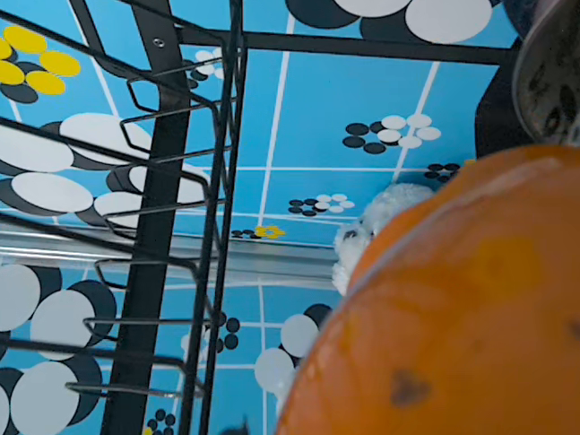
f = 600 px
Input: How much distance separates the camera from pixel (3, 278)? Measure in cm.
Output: ~77.8cm
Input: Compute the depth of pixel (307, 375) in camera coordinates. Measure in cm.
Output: ~9.1cm
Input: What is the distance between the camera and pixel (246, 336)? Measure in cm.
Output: ~77.2cm
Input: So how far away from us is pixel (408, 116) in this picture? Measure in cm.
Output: ~51.6cm
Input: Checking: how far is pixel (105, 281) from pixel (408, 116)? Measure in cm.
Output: ~45.9cm
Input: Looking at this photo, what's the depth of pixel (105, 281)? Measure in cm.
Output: ~78.3cm
